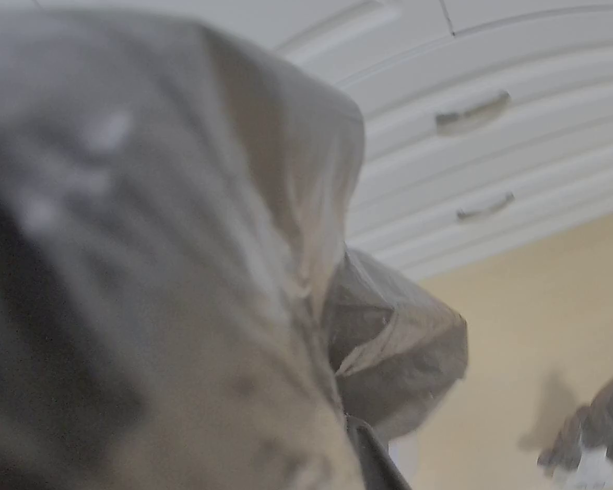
**Who's closer to the camera, the surface at 451,442 or the surface at 528,273? Reply in plain English.**
the surface at 451,442

**Along the viewing direction, how far away is the surface at 472,224, in cm? Reply in plain English.**
That's 45.0 cm.

**What's the range from the camera to the surface at 576,287, in cm? Reply in plain English.**
It's 37.4 cm away.

**how about the surface at 521,257, is it farther than 20 cm from the camera
Return a boolean.**
true

**What's the distance to the surface at 507,135 from the camera position, in cm? Reply in plain English.**
Maybe 32.6 cm.

**So how far away from us is the surface at 574,381 in this picture, in cm? Reply in plain English.**
The depth is 28.4 cm.

